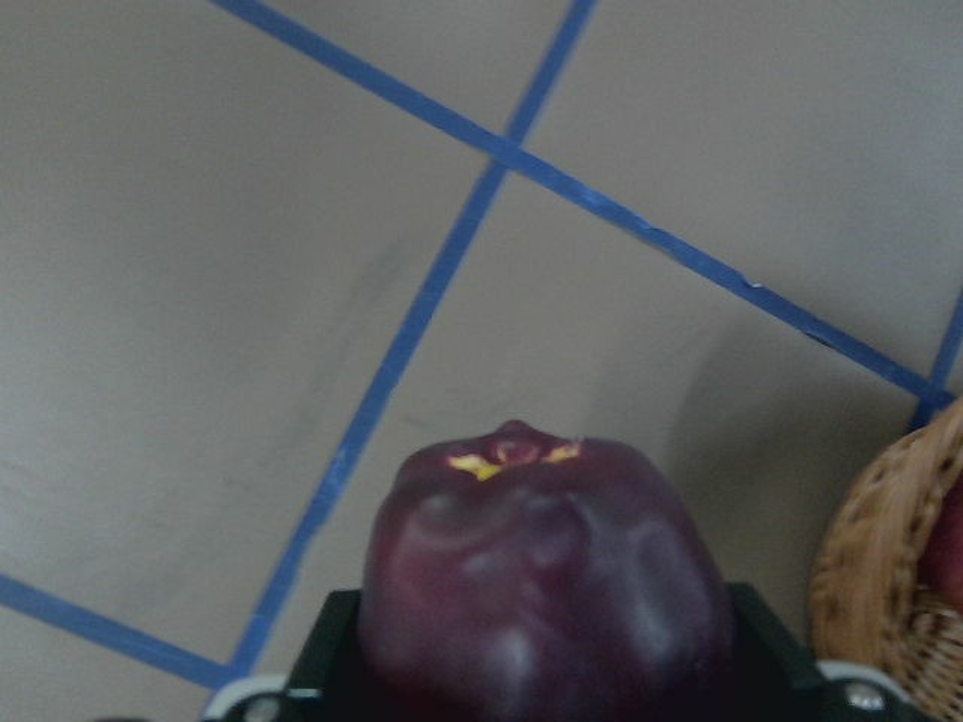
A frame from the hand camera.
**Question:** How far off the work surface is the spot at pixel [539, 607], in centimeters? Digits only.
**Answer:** 16.0

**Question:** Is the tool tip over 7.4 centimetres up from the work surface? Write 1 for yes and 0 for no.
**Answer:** 1

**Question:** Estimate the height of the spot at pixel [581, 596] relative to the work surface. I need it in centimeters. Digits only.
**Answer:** 16.0

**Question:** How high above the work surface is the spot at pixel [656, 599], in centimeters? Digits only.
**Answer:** 16.2

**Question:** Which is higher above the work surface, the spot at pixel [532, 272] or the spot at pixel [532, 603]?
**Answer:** spot at pixel [532, 603]

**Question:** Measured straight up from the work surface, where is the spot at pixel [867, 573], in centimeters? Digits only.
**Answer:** 6.8

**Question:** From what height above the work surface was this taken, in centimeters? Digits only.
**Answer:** 28.7

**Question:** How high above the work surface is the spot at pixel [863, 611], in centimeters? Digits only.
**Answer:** 7.0

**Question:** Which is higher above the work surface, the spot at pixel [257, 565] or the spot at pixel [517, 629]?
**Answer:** spot at pixel [517, 629]

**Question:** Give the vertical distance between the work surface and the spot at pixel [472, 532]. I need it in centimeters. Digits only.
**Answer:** 15.1

